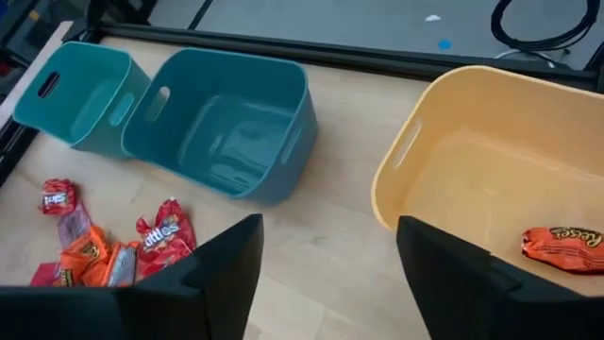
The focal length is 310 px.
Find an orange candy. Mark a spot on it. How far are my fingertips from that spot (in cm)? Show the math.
Where the fingertips would meet: pixel (333, 224), depth ≈ 10.9 cm
Orange candy: pixel (564, 247), depth ≈ 20.6 cm
Forward = object depth − fingertip depth = 20.6 − 10.9 = 9.7 cm
Right of the fingertips ≈ 16.7 cm
Down from the fingertips ≈ 3.3 cm
Distance = √(forward² + right² + down²) = √(9.7² + 16.7² + 3.3²) = 19.6 cm
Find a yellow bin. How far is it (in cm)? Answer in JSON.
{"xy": [415, 141], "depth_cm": 25.4}
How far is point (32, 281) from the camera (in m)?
0.40
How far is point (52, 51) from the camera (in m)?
0.65
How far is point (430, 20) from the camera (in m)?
1.34
